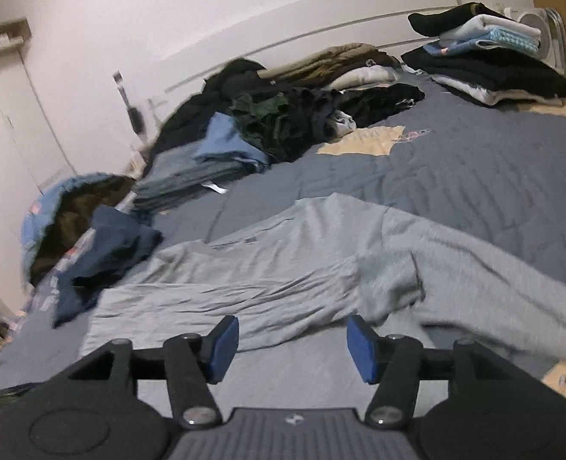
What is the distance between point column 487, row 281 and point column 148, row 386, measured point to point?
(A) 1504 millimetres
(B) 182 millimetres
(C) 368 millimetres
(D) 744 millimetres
C
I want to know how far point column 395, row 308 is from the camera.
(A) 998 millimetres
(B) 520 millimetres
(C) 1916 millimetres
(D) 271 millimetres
D
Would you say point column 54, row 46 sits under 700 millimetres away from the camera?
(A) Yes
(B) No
B
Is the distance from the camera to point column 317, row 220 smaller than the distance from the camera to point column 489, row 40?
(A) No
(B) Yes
B
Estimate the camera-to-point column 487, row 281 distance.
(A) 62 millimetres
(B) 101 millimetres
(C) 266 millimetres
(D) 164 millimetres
C
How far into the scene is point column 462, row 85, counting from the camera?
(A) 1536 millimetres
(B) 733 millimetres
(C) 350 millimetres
B
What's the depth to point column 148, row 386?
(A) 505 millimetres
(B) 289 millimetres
B
